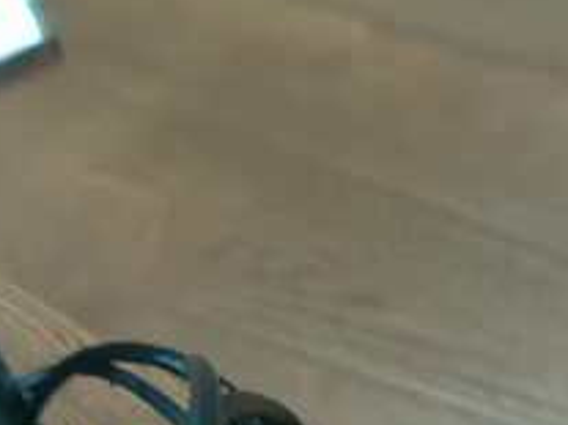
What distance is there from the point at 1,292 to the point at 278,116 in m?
0.26

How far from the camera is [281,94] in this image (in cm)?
74.9

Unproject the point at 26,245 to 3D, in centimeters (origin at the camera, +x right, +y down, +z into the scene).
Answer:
(-20.3, 2.6, 68.5)

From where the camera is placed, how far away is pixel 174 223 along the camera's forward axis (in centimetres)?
67.4

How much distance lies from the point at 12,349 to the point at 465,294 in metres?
0.31

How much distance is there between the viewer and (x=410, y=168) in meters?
0.67

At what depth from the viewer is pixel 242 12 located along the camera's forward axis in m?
0.84

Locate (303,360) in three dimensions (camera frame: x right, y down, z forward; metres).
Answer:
(0.011, 0.093, 0.576)

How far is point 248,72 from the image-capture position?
2.545ft

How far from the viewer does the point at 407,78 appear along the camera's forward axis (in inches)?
28.93

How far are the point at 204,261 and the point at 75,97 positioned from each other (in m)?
0.25

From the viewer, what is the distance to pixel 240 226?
661 mm

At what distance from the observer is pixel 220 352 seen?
591 mm

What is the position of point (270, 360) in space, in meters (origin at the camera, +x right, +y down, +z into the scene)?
(-0.010, 0.094, 0.580)

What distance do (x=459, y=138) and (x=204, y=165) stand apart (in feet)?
0.65

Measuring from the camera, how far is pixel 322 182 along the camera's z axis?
2.212 ft

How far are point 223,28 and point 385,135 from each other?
0.717 ft

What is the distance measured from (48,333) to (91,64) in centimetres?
30.0
